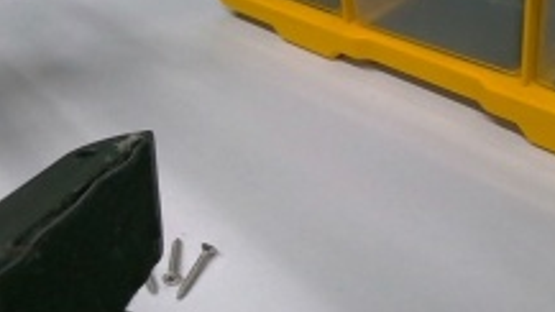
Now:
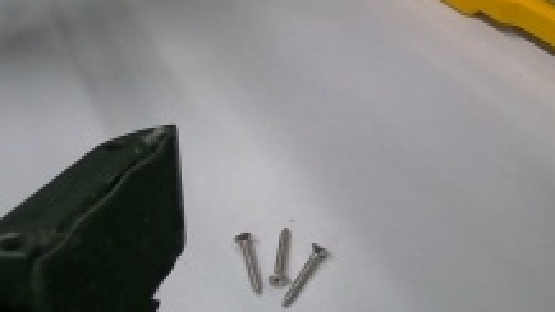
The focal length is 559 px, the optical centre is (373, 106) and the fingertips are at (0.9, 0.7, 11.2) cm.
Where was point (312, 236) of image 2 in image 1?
[202, 240]
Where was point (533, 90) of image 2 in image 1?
[387, 107]
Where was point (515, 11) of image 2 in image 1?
[366, 46]
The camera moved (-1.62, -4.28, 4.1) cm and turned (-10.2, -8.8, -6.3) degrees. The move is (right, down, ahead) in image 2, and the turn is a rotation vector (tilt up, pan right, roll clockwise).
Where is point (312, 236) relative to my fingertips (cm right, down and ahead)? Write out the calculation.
Match in image 1: (202, 240)
Lens distortion: small
Corrected for the turn = (202, 240) rotated by (10.2, 8.8, 6.3) degrees = (288, 122)
Shift in y = 122 − 236 = -114 px
Pixels from centre = 122 − 106 = 16 px
Depth = (focal length × move down − pixels from centre × move ahead) / shift = (559 × (-4.28) − 16 × 4.1) / (-114) = (-2392.52 − 65.6) / (-114) = -2458.12 / (-114) = 21.6 cm
Right of the camera = (x − centre x) × depth / focal length = (312 − 373) × 21.6 / 559 = -2.4 cm
Down from the camera = (y − centre y) × depth / focal length = (236 − 106) × 21.6 / 559 = 5.0 cm
From the fingertips = (right, down, depth) − fingertips = (-2.4, 5.0, 21.6) − (0.9, 0.7, 11.2) = (-3.3, 4.3, 10.4) cm
Between the fingers? no
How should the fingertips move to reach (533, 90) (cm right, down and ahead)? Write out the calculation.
Match in image 1: (387, 107)
Lens distortion: small
Corrected for the turn = (387, 107) rotated by (10.2, 8.8, 6.3) degrees = (480, 12)
Shift in y = 12 − 90 = -78 px
Pixels from centre = 12 − 106 = -94 px
Depth = (focal length × move down − pixels from centre × move ahead) / shift = (559 × (-4.28) − (-94) × 4.1) / (-78) = (-2392.52 − (-385.4)) / (-78) = -2007.12 / (-78) = 25.7 cm
Right of the camera = (x − centre x) × depth / focal length = (533 − 373) × 25.7 / 559 = 7.4 cm
Down from the camera = (y − centre y) × depth / focal length = (90 − 106) × 25.7 / 559 = -0.7 cm
From the fingertips = (right, down, depth) − fingertips = (7.4, -0.7, 25.7) − (0.9, 0.7, 11.2) = (6.5, -1.4, 14.5) cm
Between the fingers? no
